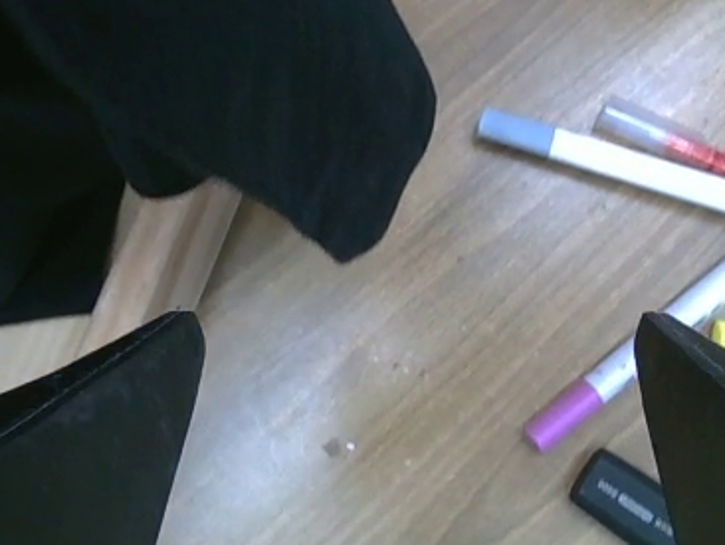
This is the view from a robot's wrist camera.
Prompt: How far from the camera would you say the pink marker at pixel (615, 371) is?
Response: 290 mm

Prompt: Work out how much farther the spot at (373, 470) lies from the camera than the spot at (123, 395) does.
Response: 184 mm

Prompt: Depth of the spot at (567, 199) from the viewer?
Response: 309 mm

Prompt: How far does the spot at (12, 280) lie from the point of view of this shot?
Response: 266 mm

